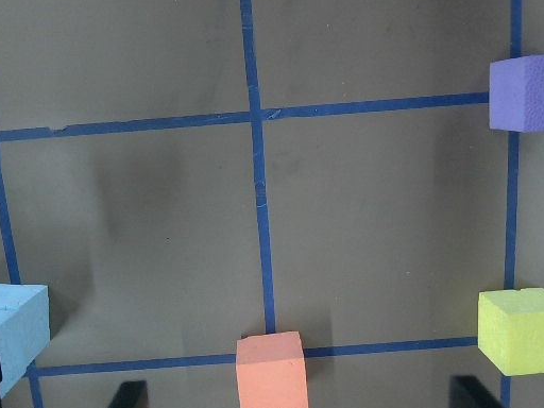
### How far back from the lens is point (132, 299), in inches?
Measured from the camera, point (132, 299) is 19.1 in away.

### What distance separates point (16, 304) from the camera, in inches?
The camera sees point (16, 304) at a depth of 16.9 in.

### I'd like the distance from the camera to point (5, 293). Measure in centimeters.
The z-distance from the camera to point (5, 293) is 45.0 cm.

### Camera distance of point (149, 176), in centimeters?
In this image, the depth of point (149, 176) is roughly 46.3 cm.

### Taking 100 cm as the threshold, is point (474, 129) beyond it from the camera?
No

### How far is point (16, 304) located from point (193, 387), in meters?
As the crow flies, point (16, 304) to point (193, 387) is 0.191 m.

